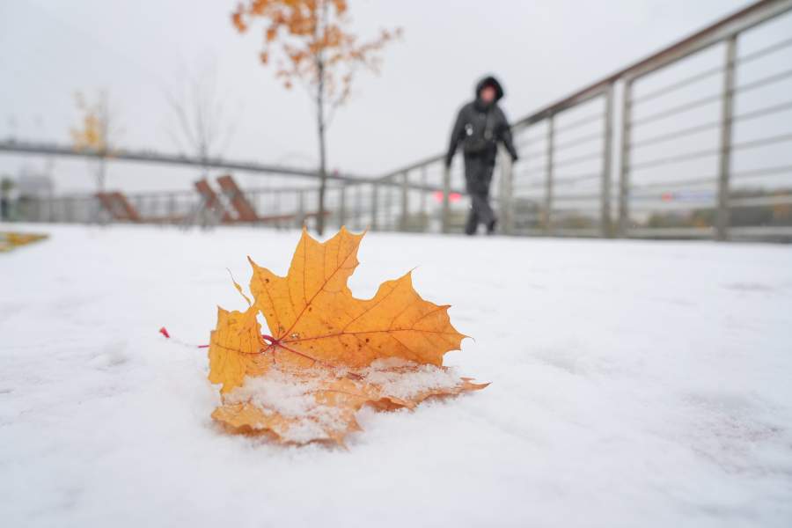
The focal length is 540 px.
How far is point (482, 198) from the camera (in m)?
4.88
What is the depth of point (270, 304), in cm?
85.6
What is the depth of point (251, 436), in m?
0.75
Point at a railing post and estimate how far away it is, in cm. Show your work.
Pixel: (725, 143)
Edges: (720, 239), (732, 35)
Size in the image = √((732 - 720)² + (239 - 35)²) = 204 px
Real size ≈ 132.3 cm
Distance = focal length · real size / size in the image = 540 · 132.3 / 204 = 350.2 cm
